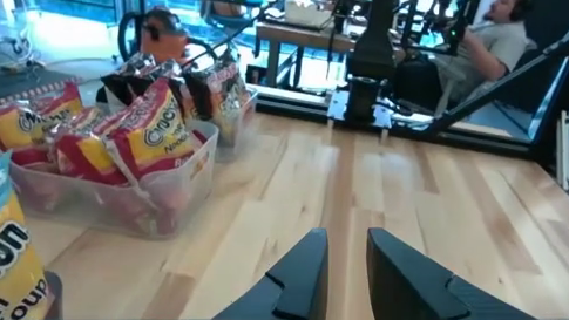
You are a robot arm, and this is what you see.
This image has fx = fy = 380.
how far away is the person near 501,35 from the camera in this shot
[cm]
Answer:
~225.3 centimetres
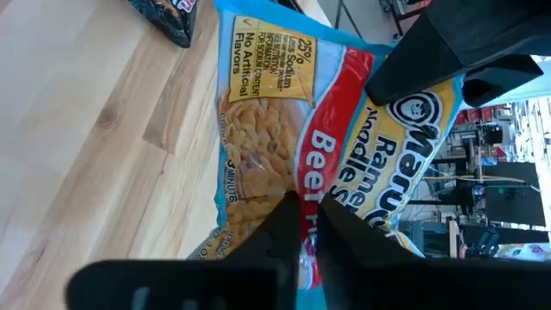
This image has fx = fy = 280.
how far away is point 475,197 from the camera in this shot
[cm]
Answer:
~230.9 centimetres
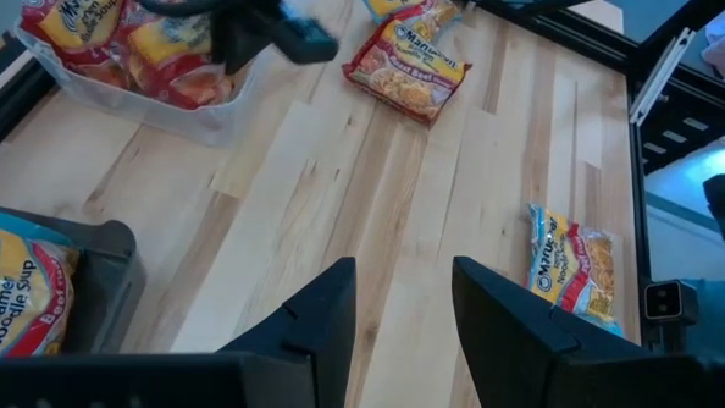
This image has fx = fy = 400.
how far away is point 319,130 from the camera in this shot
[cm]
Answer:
~48.0 centimetres
